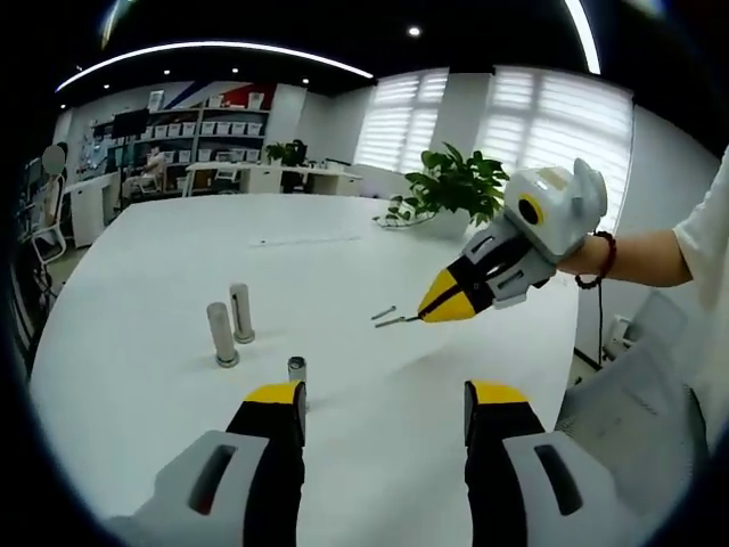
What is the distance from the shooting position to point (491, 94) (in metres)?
2.033

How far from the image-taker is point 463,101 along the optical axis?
7.585 feet

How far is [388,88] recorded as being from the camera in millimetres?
3277

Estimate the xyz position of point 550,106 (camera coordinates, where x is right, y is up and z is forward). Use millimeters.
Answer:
(1784, 1804, 1561)

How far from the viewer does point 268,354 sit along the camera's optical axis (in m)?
0.224

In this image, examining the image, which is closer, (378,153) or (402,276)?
(402,276)

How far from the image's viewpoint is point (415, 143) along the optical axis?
3.053 m

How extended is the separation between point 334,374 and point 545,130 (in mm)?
2800

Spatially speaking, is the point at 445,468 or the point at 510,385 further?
the point at 510,385

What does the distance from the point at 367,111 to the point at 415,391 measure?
15.730 feet

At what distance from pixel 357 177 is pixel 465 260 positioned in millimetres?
3299

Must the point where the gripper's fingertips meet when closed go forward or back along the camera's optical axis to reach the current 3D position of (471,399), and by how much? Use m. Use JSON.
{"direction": "back", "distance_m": 0.027}

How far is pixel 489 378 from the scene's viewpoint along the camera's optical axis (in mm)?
264

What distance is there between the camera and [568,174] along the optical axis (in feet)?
0.422

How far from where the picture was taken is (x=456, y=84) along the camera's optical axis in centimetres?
231.0

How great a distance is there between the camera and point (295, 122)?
4.285m

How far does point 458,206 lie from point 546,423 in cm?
72.3

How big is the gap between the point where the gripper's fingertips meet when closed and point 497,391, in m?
0.055

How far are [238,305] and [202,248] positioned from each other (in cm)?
28.8

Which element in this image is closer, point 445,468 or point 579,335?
point 445,468

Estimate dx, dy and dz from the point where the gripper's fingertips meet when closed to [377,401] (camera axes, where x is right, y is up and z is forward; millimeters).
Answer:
(-7, -59, 92)

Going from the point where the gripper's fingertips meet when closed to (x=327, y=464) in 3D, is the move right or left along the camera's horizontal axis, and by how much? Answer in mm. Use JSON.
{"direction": "left", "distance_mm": 44}

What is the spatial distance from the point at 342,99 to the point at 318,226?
5.331 m

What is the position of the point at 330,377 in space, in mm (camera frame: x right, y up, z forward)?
(-50, -99, 221)

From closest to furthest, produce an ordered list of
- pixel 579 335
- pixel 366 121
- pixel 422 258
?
pixel 422 258 < pixel 579 335 < pixel 366 121

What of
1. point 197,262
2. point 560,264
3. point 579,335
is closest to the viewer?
point 560,264

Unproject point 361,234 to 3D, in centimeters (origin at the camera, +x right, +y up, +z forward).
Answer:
(-5.6, 12.4, 67.6)
